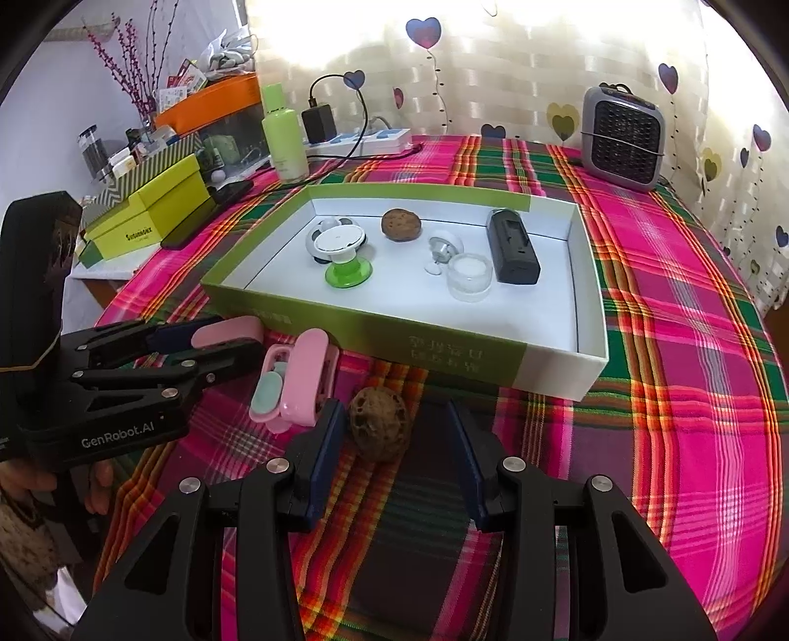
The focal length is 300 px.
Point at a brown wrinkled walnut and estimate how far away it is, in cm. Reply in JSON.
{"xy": [380, 424], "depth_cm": 11.6}
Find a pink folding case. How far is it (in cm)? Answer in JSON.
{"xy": [296, 390], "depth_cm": 13.0}
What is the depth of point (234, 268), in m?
0.204
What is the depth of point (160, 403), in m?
0.084
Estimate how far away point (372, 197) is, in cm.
24.6
